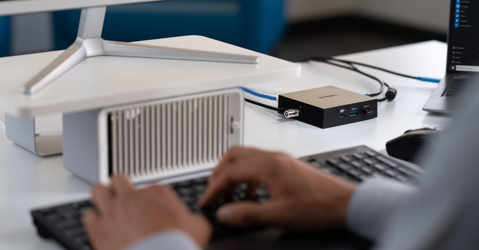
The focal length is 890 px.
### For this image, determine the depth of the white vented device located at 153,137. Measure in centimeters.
about 98.5 centimeters

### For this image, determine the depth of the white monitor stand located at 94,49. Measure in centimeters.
about 108.5 centimeters

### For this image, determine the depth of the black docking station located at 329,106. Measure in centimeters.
about 120.0 centimeters

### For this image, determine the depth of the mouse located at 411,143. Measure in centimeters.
about 105.2 centimeters

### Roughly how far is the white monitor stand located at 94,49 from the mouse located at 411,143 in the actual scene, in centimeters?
about 39.9 centimeters

